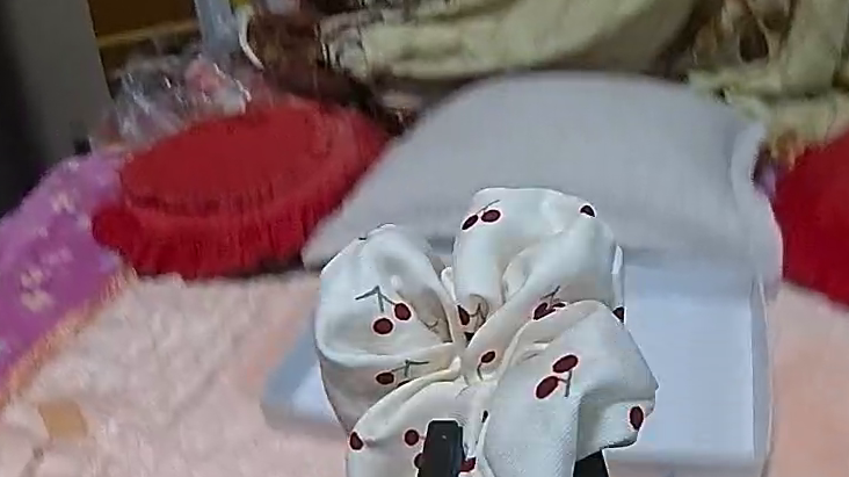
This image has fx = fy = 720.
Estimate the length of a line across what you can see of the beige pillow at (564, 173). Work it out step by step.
Real size ≈ 36.3 cm
Endpoints: (372, 167), (753, 180)
Size in the image = √((753 − 372)² + (180 − 167)²) = 381 px
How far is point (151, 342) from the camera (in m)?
0.594
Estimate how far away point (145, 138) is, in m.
1.030
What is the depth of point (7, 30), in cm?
156.9
